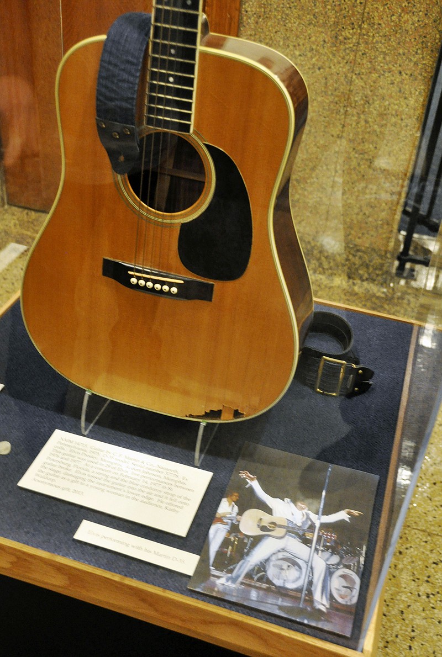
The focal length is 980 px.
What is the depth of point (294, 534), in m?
1.286
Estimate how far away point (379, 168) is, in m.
1.382
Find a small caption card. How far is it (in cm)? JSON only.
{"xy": [117, 481], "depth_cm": 133.5}
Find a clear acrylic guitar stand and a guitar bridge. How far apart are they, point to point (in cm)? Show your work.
Clear acrylic guitar stand: pixel (199, 436), depth: about 135.9 cm
Guitar bridge: pixel (157, 281), depth: about 125.2 cm
Offset across the image: about 21.5 cm
Depth offset = 135.9 - 125.2 = 10.7 cm
Distance = sqrt(offset across the image^2 + depth offset^2) = sqrt(21.5^2 + 10.7^2) = 24.0 cm
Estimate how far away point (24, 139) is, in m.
1.387
